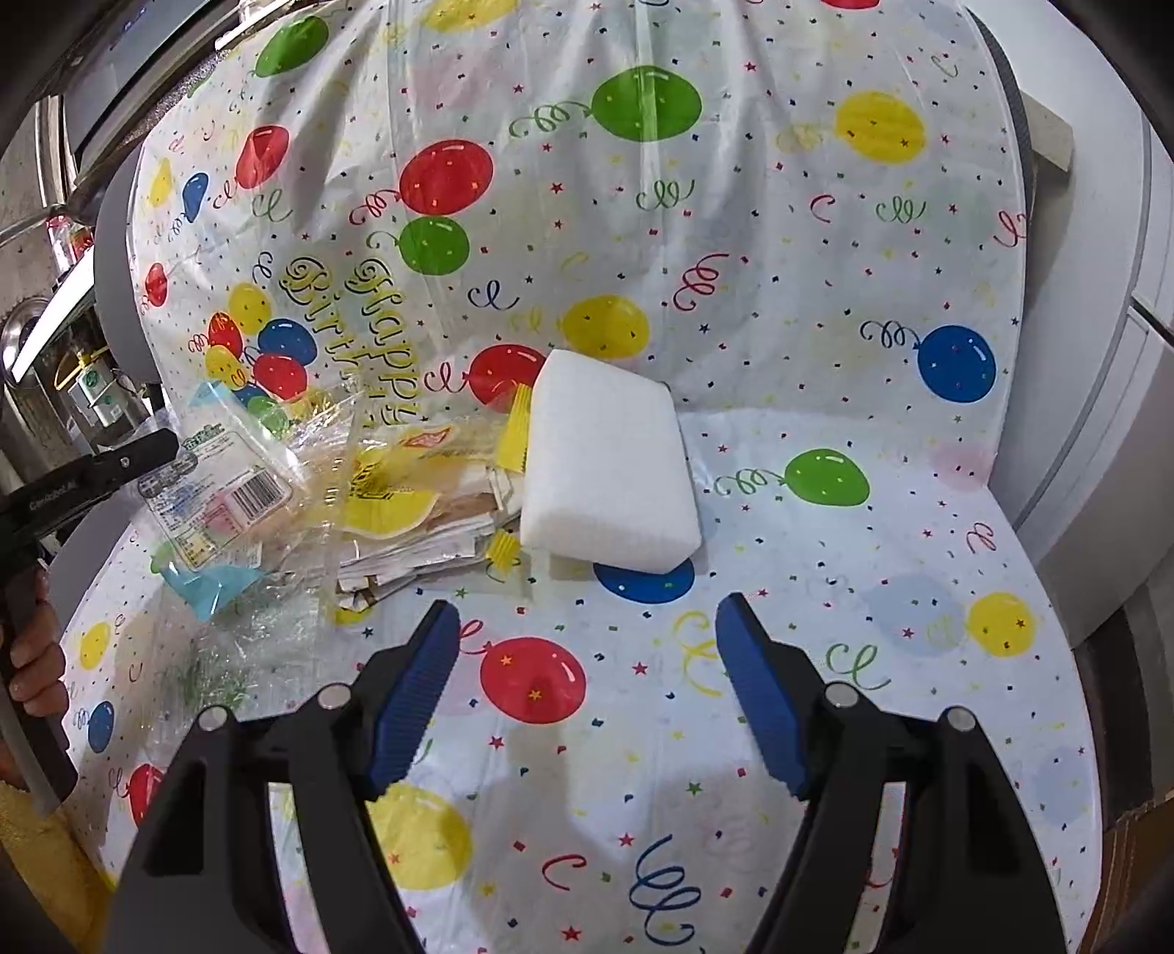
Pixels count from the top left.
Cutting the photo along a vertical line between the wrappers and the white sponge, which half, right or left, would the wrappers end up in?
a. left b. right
a
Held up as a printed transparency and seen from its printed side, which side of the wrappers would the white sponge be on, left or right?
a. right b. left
a
